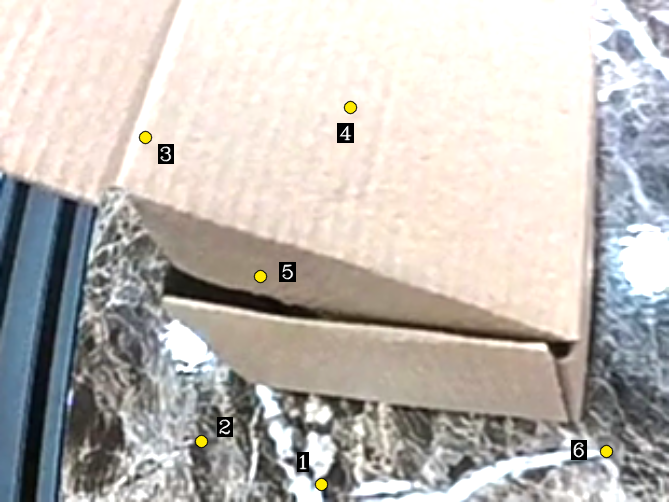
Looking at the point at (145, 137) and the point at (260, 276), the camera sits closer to the point at (145, 137).
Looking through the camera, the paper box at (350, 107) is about 163 millimeters away.
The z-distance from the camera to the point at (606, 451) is 211 millimeters.
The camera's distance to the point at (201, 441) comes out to 254 millimeters.
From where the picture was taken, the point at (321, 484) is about 234 millimeters away.
